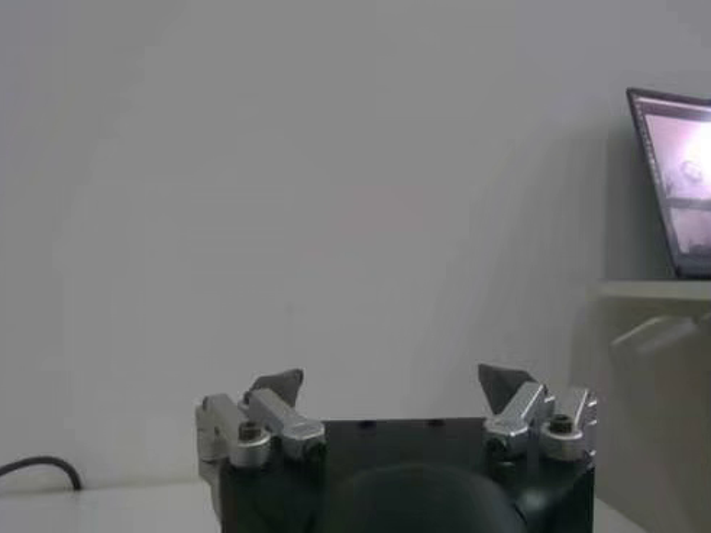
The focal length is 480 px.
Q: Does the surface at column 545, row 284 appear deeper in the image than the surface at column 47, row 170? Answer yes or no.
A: yes
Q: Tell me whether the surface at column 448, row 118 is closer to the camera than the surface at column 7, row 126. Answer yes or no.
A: no
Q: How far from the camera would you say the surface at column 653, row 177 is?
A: about 538 mm
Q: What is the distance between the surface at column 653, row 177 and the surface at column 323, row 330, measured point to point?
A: about 421 mm
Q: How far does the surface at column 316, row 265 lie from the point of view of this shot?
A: about 527 mm
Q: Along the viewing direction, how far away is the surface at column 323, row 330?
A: about 528 mm
